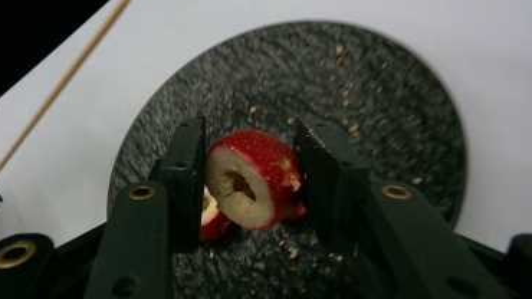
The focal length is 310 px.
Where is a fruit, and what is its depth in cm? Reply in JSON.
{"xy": [253, 177], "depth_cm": 9.2}
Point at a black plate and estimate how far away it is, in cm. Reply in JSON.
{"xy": [325, 71], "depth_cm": 20.3}
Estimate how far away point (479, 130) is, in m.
0.158
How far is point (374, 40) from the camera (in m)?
0.191
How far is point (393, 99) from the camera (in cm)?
16.8
